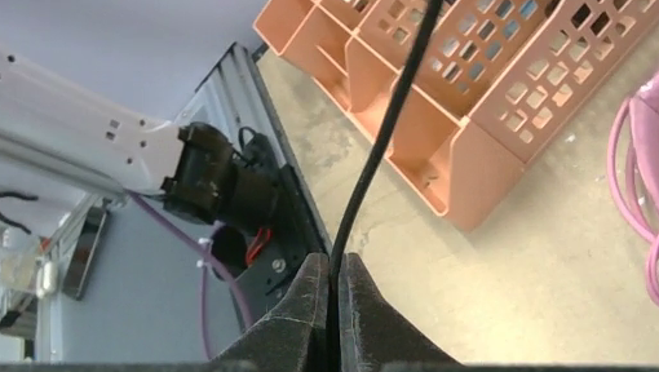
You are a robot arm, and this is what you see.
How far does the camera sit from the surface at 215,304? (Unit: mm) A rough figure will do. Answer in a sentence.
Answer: That's 629 millimetres.
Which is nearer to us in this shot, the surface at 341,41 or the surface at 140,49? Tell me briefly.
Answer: The surface at 341,41, it seems.
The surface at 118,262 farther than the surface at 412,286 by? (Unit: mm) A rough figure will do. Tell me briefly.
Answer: Roughly 372 millimetres.
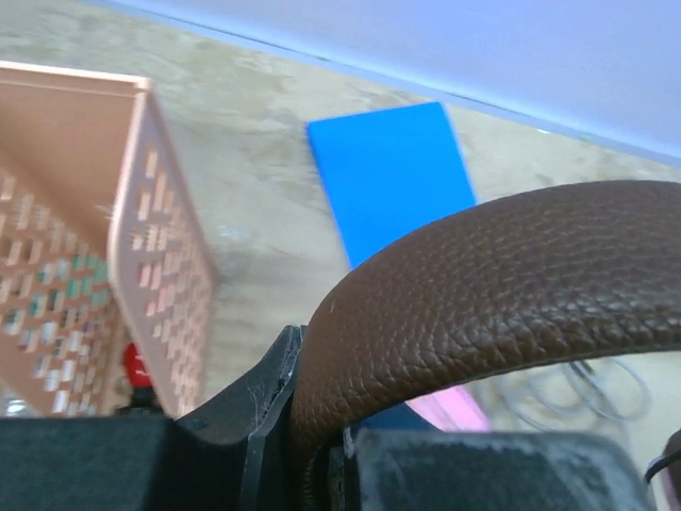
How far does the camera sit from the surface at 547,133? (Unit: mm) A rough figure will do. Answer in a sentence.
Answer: That's 558 millimetres.
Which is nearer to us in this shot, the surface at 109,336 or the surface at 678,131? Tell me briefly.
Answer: The surface at 109,336, it seems.
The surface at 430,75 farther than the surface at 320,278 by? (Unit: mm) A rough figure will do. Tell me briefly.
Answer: Roughly 90 millimetres.
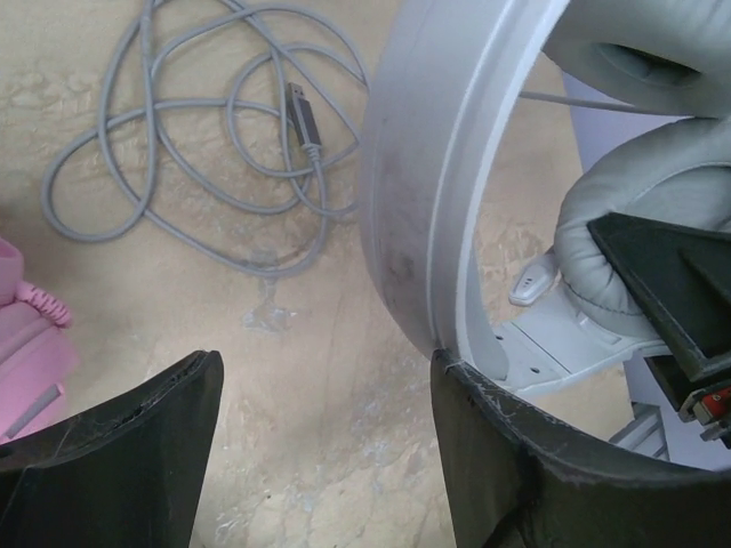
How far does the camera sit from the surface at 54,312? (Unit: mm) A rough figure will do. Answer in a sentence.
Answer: That's 209 millimetres.
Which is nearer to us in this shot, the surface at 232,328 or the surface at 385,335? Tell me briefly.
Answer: The surface at 232,328, it seems.
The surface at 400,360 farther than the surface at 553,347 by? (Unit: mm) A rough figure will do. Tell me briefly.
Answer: Roughly 166 millimetres.
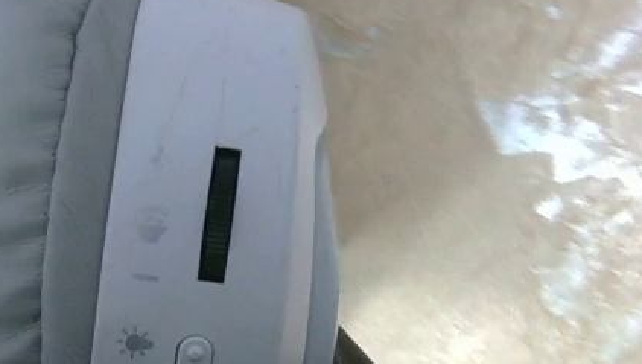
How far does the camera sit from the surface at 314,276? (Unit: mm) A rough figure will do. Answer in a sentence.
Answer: That's 95 millimetres.
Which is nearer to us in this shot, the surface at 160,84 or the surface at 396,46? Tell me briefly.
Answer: The surface at 160,84, it seems.
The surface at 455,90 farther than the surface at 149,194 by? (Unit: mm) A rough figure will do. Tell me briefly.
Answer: Roughly 65 millimetres.
